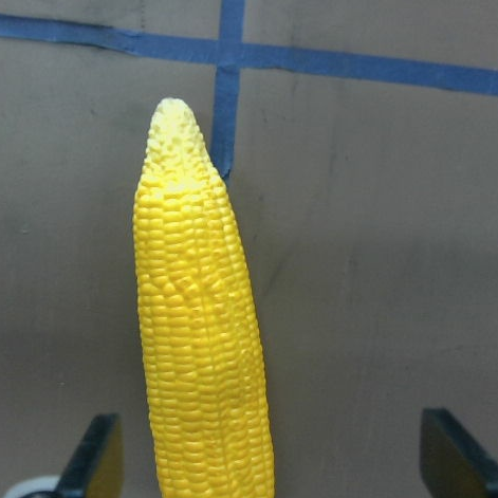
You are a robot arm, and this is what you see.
Measured from the fingertips, the corn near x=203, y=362 is 37 mm away.
